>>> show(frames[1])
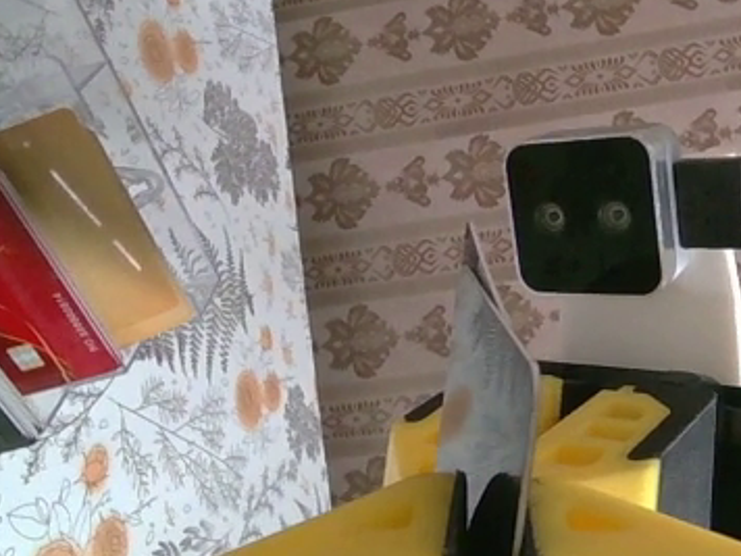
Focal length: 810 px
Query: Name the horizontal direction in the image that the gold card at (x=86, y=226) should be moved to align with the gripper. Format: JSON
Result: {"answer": "right"}
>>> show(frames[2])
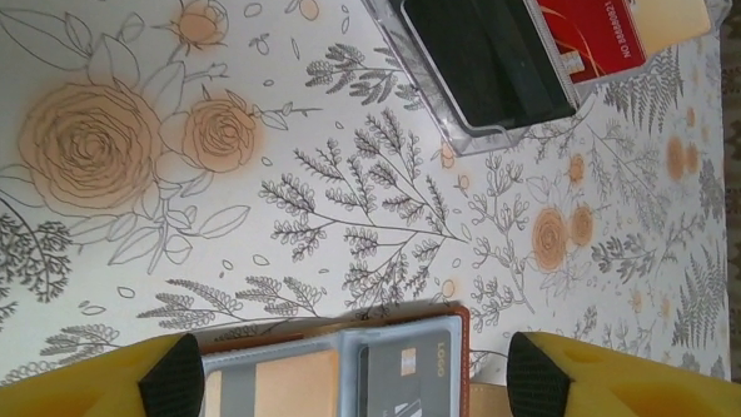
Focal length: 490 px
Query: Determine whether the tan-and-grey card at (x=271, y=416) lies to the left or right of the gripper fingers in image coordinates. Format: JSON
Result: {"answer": "left"}
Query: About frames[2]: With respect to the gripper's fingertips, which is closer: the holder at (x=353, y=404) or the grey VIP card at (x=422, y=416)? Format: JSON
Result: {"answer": "holder"}
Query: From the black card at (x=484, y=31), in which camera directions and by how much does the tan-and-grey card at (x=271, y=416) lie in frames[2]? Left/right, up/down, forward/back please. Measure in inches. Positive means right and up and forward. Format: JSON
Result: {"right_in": -3.4, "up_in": -5.8, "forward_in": -1.4}
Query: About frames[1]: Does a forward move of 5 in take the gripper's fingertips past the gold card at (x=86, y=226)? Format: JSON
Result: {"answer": false}
